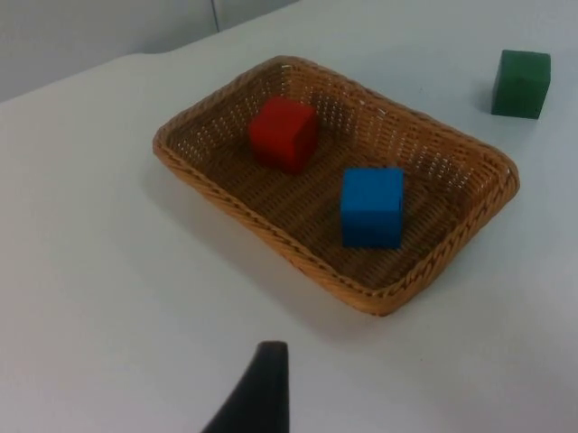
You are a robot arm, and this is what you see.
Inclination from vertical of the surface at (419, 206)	89°
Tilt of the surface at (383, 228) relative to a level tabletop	88°
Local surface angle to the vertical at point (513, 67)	89°
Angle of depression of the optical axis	48°
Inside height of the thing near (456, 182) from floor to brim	5 centimeters
